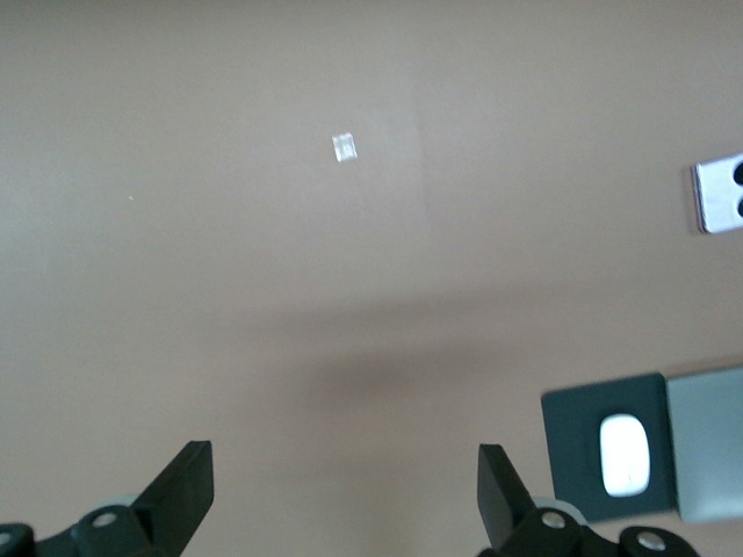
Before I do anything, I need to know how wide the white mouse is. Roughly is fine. 63mm.
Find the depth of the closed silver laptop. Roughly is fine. 582mm.
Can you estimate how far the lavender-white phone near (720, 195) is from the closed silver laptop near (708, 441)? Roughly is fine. 316mm.
